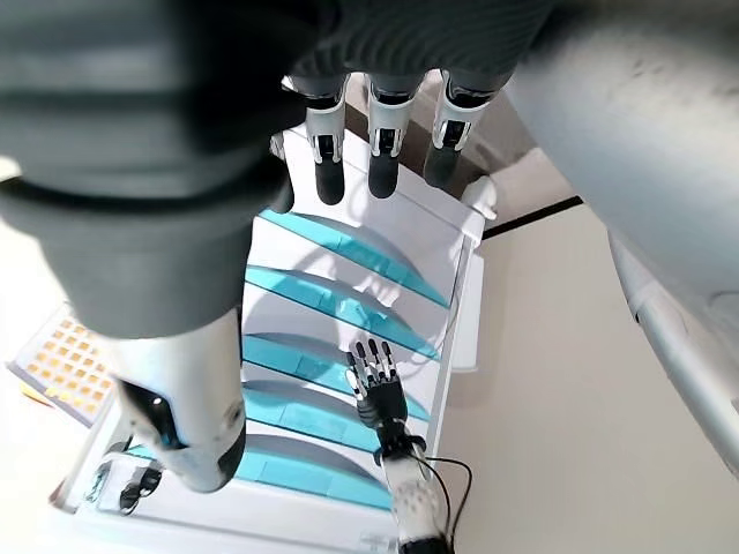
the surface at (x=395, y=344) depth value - 68 cm.
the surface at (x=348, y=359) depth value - 62 cm.
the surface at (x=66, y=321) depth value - 52 cm.
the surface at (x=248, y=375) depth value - 54 cm.
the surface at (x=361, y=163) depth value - 71 cm.
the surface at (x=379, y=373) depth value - 60 cm.
